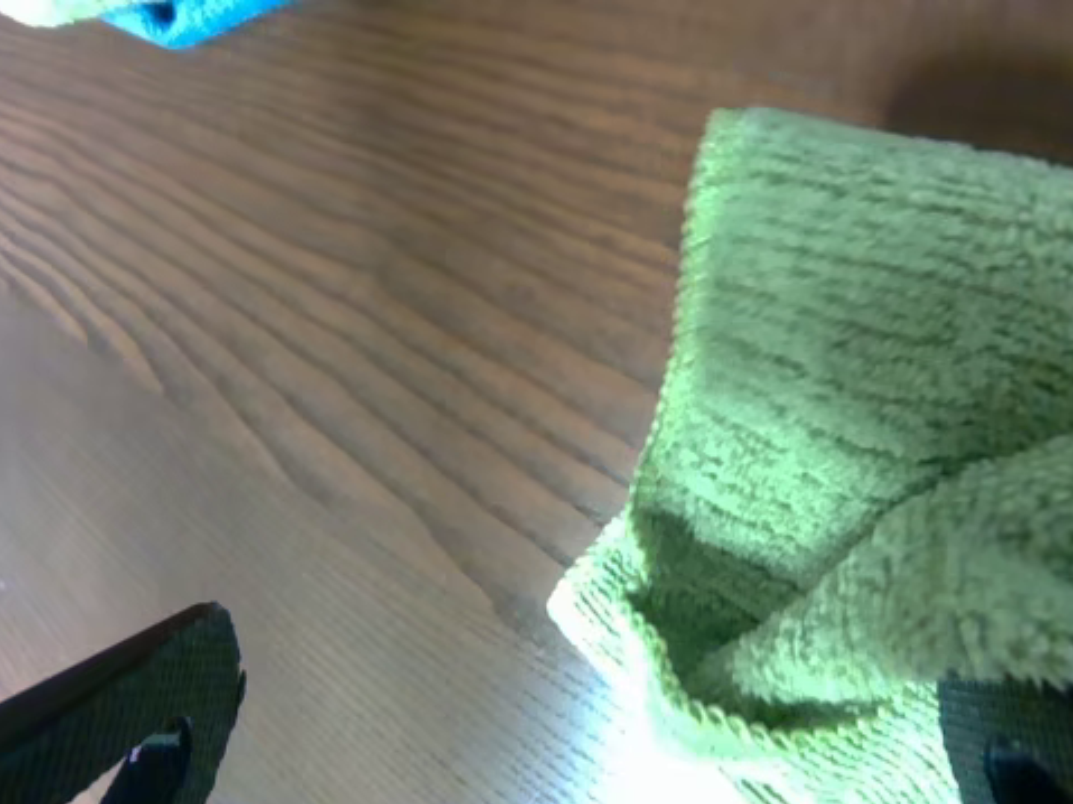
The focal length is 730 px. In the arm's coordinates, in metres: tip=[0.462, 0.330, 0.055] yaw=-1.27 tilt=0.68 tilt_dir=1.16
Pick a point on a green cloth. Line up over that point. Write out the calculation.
Green cloth: pixel (995, 393)
Where the gripper would land: (662, 617)
Offset right in the image ≈ 0.047 m
Offset up in the image ≈ 0.036 m
Image right, in the arm's axes = (cos(yaw), sin(yaw)) = (cos(-1.27), sin(-1.27)) = (0.296, -0.955)
Image up, in the arm's axes = (-sin(yaw), cos(yaw)) = (0.955, 0.296)
Move = offset right × image right + offset up × image up = 0.047 × (0.296, -0.955) + 0.036 × (0.955, 0.296) = (0.048, -0.034) m
New position = tip + move = (0.462, 0.330) + (0.048, -0.034) = (0.510, 0.296) m
Distance to move = √(0.048² + (-0.034)²) = 0.059 m
Already lined up (within 0.02 m)? 0.059 ≥ 0.02, so no
